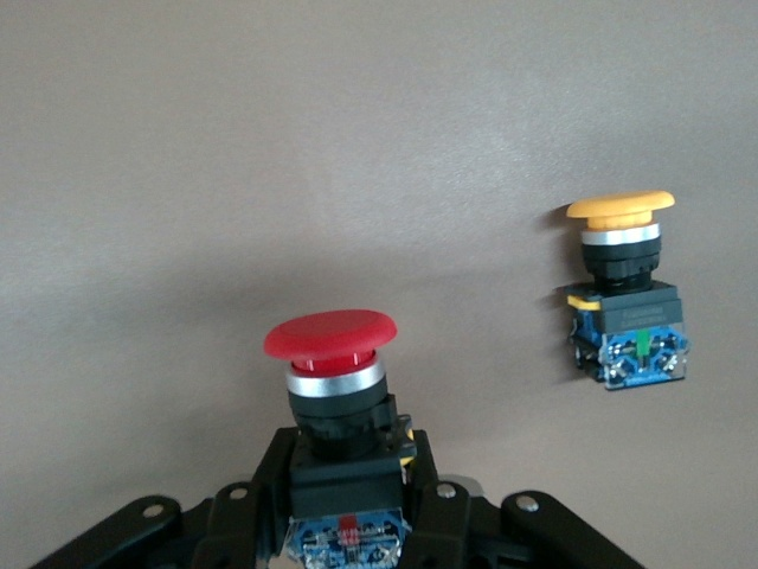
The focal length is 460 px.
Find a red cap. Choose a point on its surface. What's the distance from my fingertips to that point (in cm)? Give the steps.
Where the fingertips would meet: at (351, 453), depth ≈ 16.4 cm
Red cap: at (333, 343), depth ≈ 12.8 cm
Forward = object depth − fingertip depth = 12.8 − 16.4 = -3.6 cm
Right of the fingertips ≈ -0.3 cm
Down from the fingertips ≈ -4.4 cm
Total distance = √(forward² + right² + down²) = √((-3.6)² + (-0.3)² + (-4.4)²) = 5.7 cm
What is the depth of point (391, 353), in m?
0.21
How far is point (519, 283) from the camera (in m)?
0.20
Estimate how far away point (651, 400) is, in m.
0.21
